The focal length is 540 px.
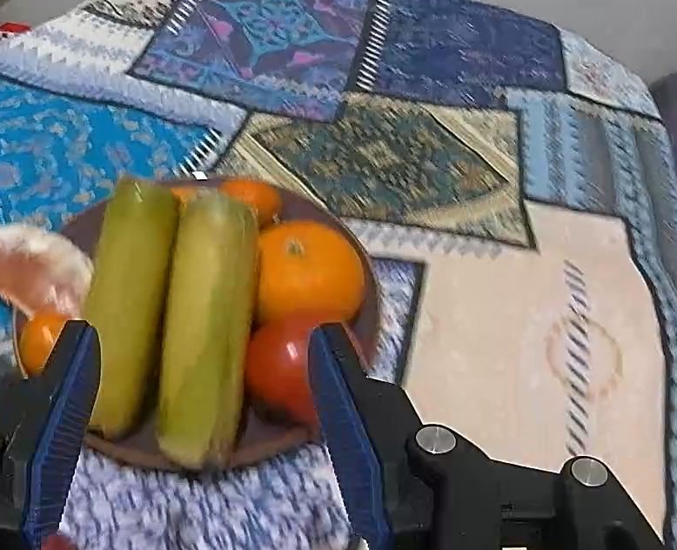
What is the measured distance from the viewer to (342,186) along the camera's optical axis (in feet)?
1.284

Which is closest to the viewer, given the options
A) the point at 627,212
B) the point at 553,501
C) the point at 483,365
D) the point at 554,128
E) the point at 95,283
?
the point at 553,501

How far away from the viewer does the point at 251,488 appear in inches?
8.89

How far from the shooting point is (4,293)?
248 millimetres

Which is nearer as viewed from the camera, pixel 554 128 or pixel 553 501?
pixel 553 501

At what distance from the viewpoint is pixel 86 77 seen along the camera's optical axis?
17.33 inches

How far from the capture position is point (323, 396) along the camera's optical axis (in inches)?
4.40

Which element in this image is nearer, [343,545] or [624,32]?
[343,545]

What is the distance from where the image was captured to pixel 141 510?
210mm

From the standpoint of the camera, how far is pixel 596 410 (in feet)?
0.893

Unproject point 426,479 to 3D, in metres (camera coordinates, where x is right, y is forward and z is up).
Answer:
(0.015, 0.080, -0.032)

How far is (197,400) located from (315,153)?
26.8 cm

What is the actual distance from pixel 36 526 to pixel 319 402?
0.063 meters

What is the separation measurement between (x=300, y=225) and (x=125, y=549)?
176 millimetres

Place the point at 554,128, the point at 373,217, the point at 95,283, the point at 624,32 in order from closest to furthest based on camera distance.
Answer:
1. the point at 95,283
2. the point at 373,217
3. the point at 554,128
4. the point at 624,32

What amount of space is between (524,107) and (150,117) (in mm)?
342

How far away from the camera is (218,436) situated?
0.205 m

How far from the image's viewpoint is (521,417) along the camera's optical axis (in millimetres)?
267

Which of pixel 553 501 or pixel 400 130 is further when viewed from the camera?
pixel 400 130

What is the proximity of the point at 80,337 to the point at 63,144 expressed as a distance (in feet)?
1.108

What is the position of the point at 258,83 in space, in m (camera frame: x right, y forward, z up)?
(-0.072, 0.480, 0.179)

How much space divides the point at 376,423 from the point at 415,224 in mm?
280

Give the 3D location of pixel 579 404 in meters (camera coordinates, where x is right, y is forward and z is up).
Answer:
(0.137, 0.274, -0.073)
